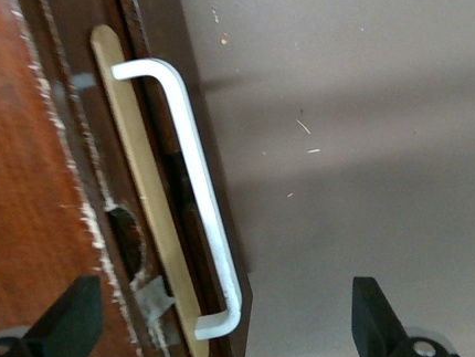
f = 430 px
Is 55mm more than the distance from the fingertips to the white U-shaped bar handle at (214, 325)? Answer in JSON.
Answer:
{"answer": false}
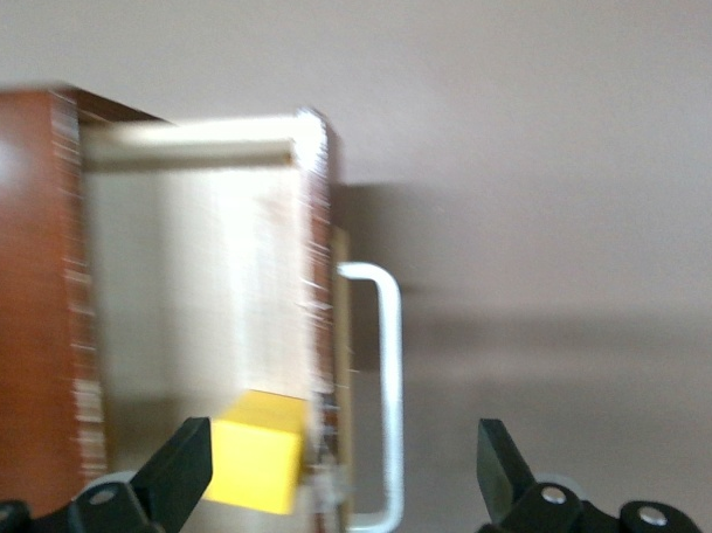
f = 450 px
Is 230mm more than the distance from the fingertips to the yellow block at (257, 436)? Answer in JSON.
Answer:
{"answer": true}
